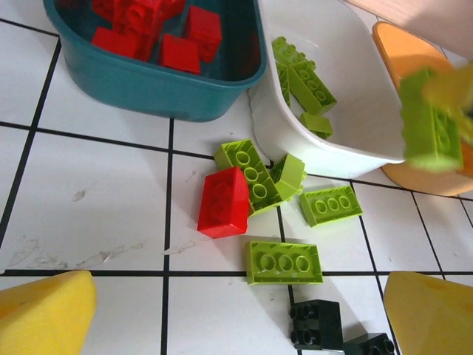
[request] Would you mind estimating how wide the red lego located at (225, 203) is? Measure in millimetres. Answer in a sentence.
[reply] The real width of the red lego located at (225, 203) is roughly 37 millimetres.
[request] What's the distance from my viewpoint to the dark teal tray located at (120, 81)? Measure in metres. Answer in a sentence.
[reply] Looking through the camera, the dark teal tray located at (120, 81) is about 0.206 metres away.
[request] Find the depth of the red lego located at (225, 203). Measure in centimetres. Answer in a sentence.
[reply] From where the picture was taken, the red lego located at (225, 203) is about 21.2 centimetres away.
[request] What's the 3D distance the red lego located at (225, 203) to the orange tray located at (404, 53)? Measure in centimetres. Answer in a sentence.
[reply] A straight line from the red lego located at (225, 203) to the orange tray located at (404, 53) would be 41.3 centimetres long.
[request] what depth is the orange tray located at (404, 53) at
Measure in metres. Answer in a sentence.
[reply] In camera coordinates, the orange tray located at (404, 53) has a depth of 0.446 metres.
